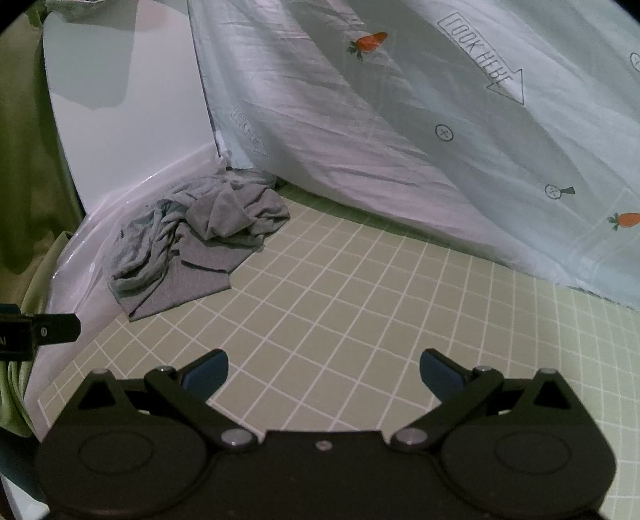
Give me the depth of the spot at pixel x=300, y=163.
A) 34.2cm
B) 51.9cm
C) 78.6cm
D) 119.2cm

B

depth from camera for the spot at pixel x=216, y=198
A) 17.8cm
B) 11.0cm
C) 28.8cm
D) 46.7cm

D

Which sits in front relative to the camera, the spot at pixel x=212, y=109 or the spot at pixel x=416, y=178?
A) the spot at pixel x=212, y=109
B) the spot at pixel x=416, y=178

B

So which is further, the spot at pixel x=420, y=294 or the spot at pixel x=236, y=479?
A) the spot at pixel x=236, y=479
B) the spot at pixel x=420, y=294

B

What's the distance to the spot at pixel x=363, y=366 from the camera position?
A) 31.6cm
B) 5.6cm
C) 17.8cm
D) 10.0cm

A

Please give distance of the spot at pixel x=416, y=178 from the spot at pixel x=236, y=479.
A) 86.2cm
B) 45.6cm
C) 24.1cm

B

